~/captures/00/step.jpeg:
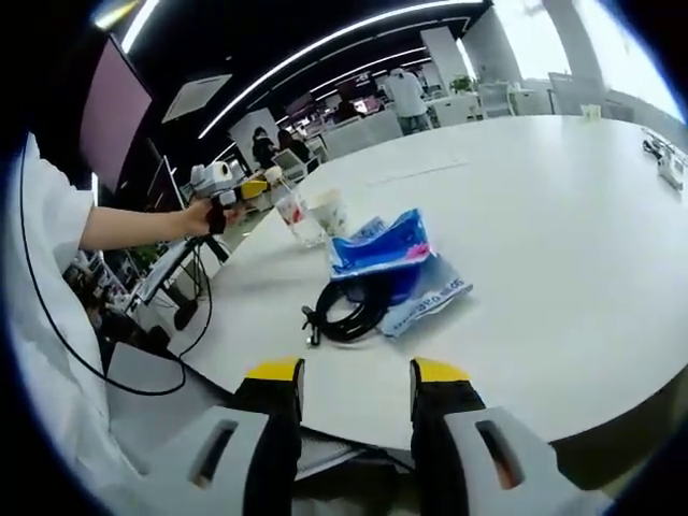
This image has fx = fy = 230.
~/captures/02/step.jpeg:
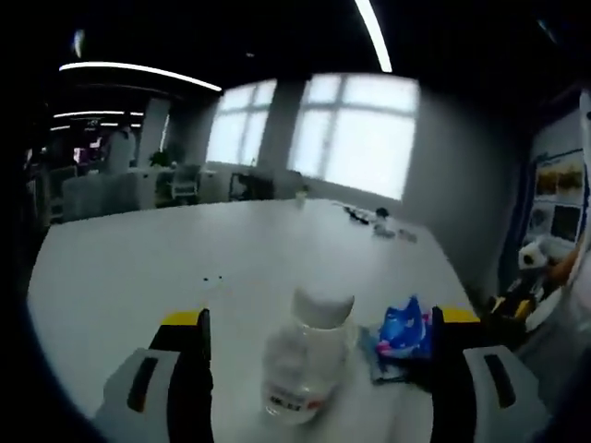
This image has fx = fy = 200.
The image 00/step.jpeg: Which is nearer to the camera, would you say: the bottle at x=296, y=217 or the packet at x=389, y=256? the packet
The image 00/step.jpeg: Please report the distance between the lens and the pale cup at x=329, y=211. 39.3 cm.
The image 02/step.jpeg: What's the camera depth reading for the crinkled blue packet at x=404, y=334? 25.8 cm, roughly.
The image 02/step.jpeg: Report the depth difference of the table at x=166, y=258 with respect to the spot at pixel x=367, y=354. By about 12.9 cm.
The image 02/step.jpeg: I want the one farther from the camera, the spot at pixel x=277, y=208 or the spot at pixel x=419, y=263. The spot at pixel x=277, y=208.
